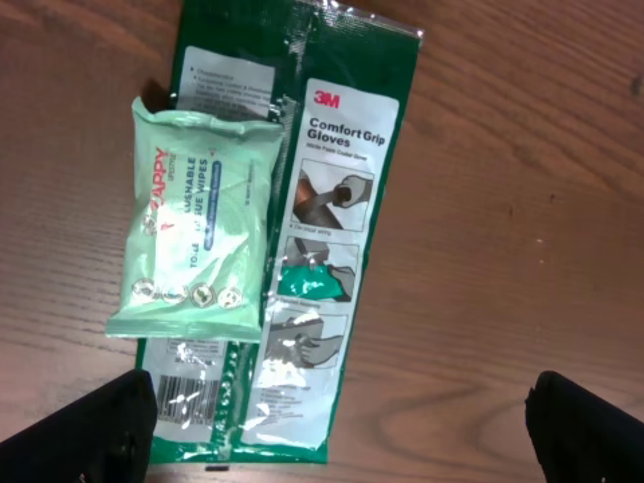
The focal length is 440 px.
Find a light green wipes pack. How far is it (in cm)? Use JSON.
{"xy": [205, 156], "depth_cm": 22.5}
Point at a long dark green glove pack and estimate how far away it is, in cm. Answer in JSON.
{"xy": [301, 65], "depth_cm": 25.0}
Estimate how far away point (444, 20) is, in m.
0.28
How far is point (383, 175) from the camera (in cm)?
28.0
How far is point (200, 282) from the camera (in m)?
0.24
